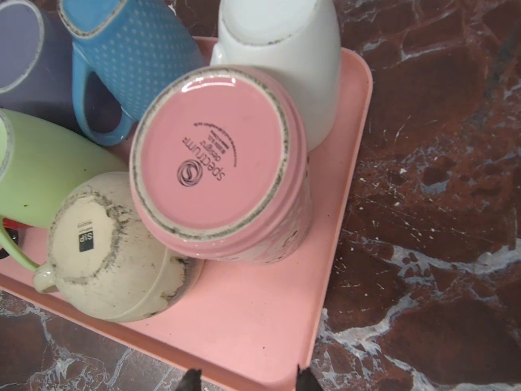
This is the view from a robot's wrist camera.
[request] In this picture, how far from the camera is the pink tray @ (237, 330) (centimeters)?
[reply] About 22.1 cm
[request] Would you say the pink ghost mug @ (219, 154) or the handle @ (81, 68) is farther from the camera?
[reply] The handle
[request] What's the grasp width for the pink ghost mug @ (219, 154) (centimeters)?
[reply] About 8.1 cm
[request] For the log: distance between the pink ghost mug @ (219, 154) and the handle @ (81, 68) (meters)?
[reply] About 0.144 m
